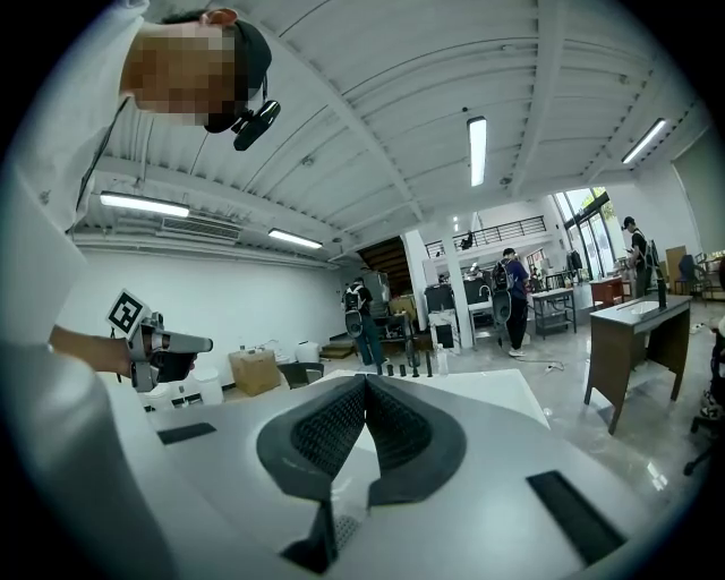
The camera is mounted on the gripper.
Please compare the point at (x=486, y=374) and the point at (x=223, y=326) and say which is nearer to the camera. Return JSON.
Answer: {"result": "point at (x=486, y=374)"}
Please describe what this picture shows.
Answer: The picture is a fisheye view past dark gripper jaws of a person leaning over a white table in a bright workshop, with several people wearing backpacks standing in the background.
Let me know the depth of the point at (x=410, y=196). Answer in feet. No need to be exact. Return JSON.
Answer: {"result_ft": 8}
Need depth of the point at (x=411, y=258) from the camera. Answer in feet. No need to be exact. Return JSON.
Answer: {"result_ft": 12}
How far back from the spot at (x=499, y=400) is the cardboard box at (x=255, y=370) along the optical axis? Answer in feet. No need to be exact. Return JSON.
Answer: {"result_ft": 5}
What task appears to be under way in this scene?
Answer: A person appears to be operating hand-held grippers at a white table.
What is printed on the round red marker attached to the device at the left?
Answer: The marker is not round and red; it is a square black-and-white one bearing a blocky pattern.
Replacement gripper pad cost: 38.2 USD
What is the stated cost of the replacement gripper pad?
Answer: The stated cost of the replacement gripper pad is 38.2 USD.
